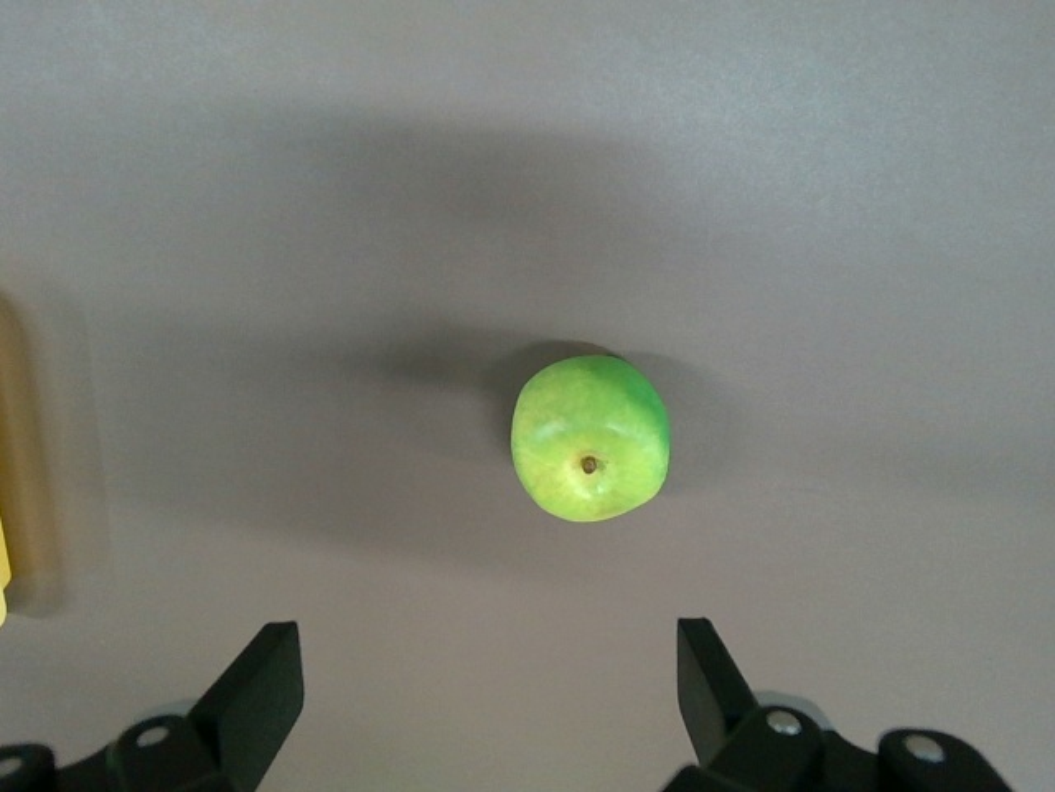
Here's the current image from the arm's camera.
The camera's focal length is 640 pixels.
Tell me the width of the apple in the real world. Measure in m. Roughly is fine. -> 0.08
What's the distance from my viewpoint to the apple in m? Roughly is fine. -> 0.29
